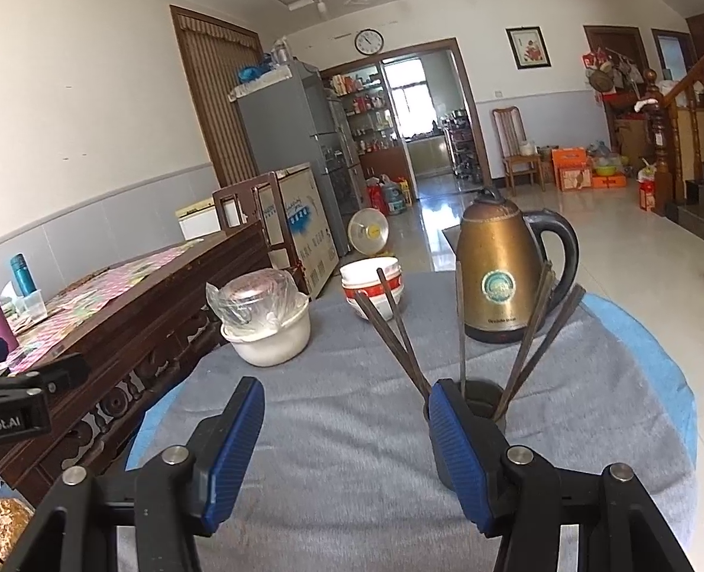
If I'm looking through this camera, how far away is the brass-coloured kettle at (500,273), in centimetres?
The depth is 50.2 centimetres.
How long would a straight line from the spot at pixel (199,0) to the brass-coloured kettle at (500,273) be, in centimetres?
Close to 344.1 centimetres.
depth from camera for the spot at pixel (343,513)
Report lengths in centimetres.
33.6 centimetres.
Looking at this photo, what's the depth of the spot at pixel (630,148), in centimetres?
I'd estimate 325.6 centimetres.
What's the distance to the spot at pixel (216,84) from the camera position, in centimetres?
Looks like 258.3 centimetres.
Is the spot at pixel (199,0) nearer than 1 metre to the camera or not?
No
